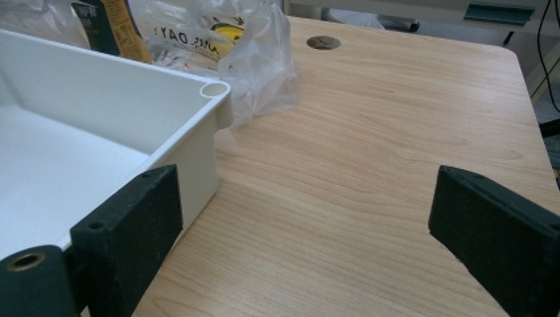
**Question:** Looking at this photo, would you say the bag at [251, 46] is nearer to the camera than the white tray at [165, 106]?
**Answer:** No.

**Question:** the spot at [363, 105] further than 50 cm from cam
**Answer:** No.

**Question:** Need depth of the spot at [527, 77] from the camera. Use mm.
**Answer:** About 1261 mm from the camera.

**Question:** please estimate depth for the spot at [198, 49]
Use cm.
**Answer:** About 37.2 cm.

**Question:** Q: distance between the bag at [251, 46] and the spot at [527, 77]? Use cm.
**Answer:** Roughly 153.2 cm.

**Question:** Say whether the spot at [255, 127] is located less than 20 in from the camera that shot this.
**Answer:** Yes.

